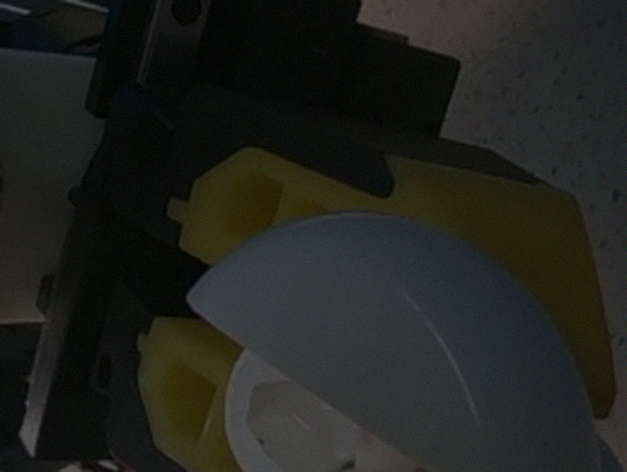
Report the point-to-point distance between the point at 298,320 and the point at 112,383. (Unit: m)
My estimate is 0.075 meters.
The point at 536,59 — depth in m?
It's about 0.345 meters away.
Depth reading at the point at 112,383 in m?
Its depth is about 0.158 meters.
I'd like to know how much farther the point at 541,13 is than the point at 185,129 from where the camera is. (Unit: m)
0.202 meters more distance.
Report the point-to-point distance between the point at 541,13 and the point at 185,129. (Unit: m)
Around 0.236 meters.
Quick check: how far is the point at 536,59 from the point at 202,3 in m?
Close to 0.207 meters.
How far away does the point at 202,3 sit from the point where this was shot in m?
About 0.166 meters.
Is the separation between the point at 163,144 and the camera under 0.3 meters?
Yep.
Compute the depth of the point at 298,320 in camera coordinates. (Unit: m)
Depth: 0.092 meters.
